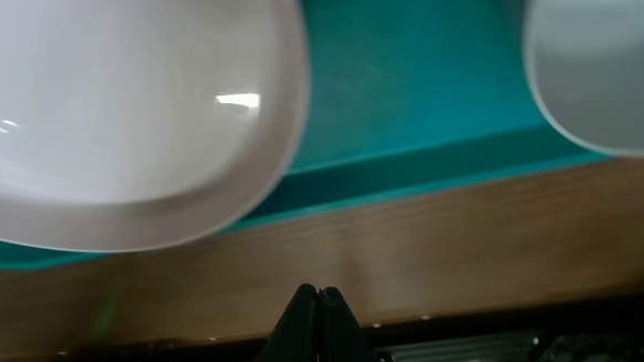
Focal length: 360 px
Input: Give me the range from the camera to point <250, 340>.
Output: ~317 mm
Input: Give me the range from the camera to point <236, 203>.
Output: ~156 mm
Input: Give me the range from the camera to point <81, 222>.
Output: ~167 mm
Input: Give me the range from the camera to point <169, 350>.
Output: ~322 mm
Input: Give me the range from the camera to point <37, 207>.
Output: ~165 mm
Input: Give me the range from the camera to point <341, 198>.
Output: ~167 mm
